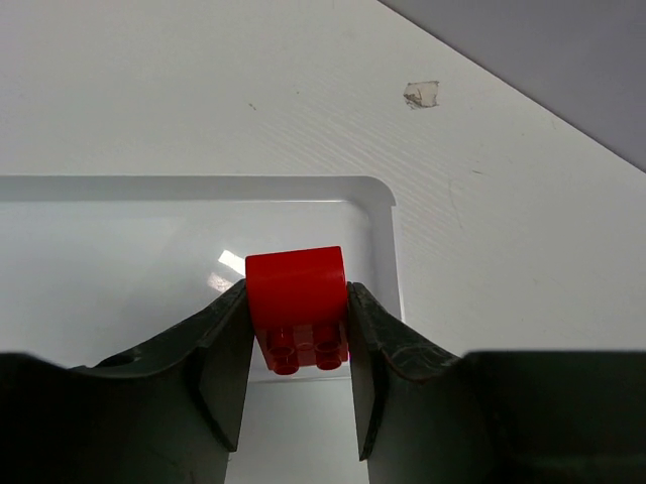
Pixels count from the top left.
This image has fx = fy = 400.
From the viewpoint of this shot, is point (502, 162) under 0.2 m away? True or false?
False
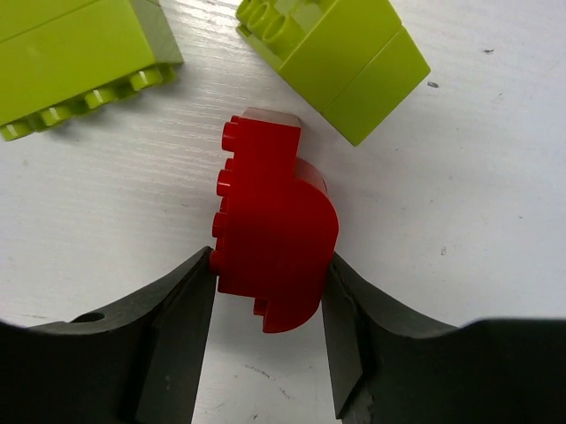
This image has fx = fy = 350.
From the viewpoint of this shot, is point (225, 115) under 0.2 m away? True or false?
True
